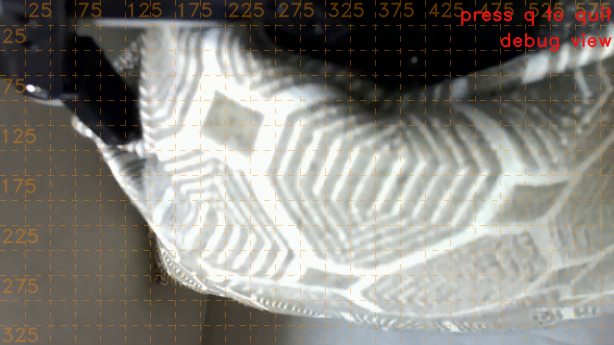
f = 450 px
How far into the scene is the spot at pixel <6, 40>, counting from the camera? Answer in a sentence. From the lens, the spot at pixel <6, 40> is about 9.3 cm away.
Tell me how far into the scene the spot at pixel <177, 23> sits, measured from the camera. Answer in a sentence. From the lens, the spot at pixel <177, 23> is about 9.2 cm away.
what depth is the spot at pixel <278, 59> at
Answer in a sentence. The z-distance from the camera to the spot at pixel <278, 59> is 8.5 cm.
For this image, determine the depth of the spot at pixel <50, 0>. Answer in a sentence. In this image, the depth of the spot at pixel <50, 0> is roughly 7.8 cm.
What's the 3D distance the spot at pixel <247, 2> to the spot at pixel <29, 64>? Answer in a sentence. Going straight from the spot at pixel <247, 2> to the spot at pixel <29, 64> covers 5.9 cm.
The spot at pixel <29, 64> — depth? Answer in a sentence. The camera is separated from the spot at pixel <29, 64> by 10.3 cm.
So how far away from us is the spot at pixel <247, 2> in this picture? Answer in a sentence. In camera coordinates, the spot at pixel <247, 2> has a depth of 7.9 cm.
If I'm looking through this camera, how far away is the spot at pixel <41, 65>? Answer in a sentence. Looking through the camera, the spot at pixel <41, 65> is about 10.4 cm away.
